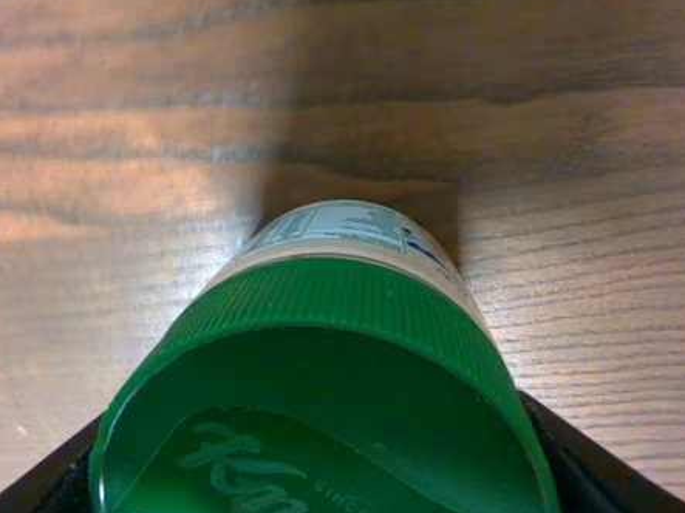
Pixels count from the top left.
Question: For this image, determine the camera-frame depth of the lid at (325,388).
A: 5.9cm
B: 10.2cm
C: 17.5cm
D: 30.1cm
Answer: A

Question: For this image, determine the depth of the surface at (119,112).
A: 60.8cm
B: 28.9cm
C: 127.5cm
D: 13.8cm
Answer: D

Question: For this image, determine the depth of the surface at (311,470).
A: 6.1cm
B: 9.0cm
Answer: A

